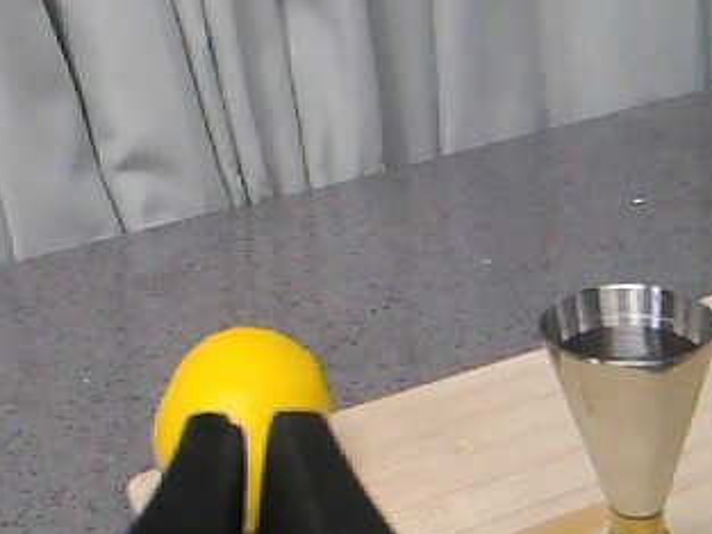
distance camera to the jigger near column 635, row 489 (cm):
32.3
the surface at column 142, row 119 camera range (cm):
75.3
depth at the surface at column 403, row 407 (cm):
50.7
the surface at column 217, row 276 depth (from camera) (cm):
69.8
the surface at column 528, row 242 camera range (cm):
69.9
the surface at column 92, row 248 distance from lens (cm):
76.0
